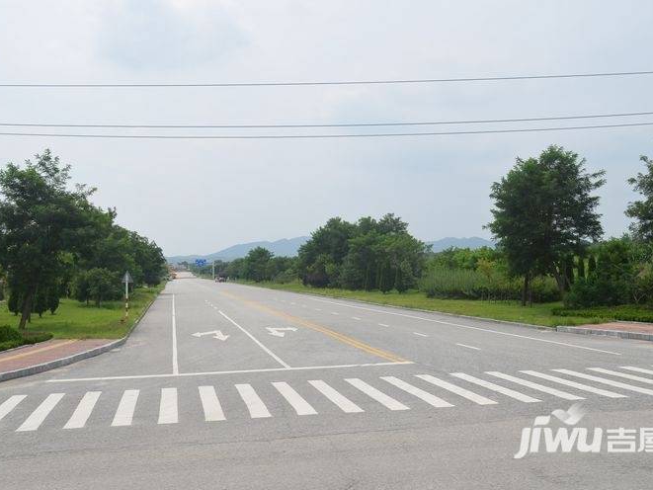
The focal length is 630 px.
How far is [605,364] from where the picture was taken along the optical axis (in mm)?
14106

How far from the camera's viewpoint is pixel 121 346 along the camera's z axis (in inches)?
805

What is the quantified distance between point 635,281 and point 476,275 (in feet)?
65.2

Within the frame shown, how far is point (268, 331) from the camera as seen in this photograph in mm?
24607

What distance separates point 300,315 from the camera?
33.4m

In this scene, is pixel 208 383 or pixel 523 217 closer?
pixel 208 383

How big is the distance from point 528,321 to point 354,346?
35.3ft

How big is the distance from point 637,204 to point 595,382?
2046 cm

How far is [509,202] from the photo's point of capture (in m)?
33.7

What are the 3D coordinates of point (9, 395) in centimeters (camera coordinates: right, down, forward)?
(-591, 281, 1173)

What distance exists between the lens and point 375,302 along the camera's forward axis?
47.1m

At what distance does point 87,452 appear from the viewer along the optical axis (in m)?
7.42

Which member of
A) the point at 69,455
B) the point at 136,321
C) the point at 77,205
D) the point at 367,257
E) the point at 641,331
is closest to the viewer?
the point at 69,455

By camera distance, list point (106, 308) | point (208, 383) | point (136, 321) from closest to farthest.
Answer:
point (208, 383) < point (136, 321) < point (106, 308)

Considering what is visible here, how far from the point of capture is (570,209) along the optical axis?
32.5m

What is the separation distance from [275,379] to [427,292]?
4366 cm

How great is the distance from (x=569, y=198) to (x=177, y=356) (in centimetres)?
2311

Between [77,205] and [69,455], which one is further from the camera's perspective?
[77,205]

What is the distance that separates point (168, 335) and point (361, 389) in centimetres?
1458

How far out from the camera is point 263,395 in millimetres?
10936

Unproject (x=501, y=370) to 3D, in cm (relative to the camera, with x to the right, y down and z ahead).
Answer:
(369, 266, 1322)

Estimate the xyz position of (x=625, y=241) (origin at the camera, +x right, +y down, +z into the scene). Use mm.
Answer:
(16911, -195, 35344)

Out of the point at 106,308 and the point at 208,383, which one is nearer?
the point at 208,383
